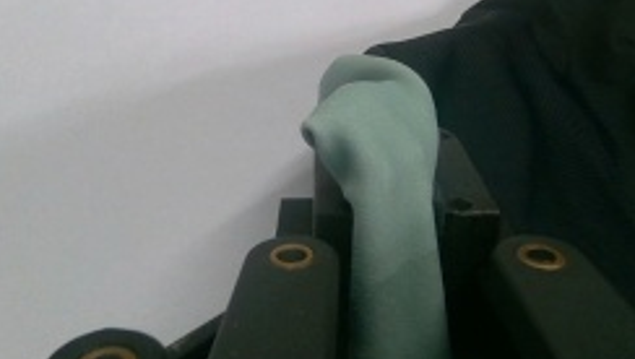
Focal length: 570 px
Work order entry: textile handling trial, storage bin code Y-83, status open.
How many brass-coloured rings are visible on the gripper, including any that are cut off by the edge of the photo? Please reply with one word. Three
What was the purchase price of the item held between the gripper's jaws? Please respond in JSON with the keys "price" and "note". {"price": null, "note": "The purchase price cannot be determined from the photo."}
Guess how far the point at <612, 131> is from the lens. The point at <612, 131> lies at roughly 18.2 centimeters from the camera.
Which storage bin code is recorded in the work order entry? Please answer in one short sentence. The recorded storage bin code is Y-83.
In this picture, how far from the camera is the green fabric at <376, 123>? The camera is separated from the green fabric at <376, 123> by 9.4 centimeters.
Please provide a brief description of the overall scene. A dark mechanical gripper extends from the bottom of the view, with a pale green, soft-looking piece of material between its jaws. A dark cloth lies at the right, and a plain, pale surface fills the background at the left.
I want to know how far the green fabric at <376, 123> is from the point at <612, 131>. The point at <612, 131> lies at a distance from the green fabric at <376, 123> of about 12.3 centimeters.
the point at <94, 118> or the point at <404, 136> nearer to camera Checking the point at <94, 118> against the point at <404, 136>, the one with less depth is the point at <404, 136>.
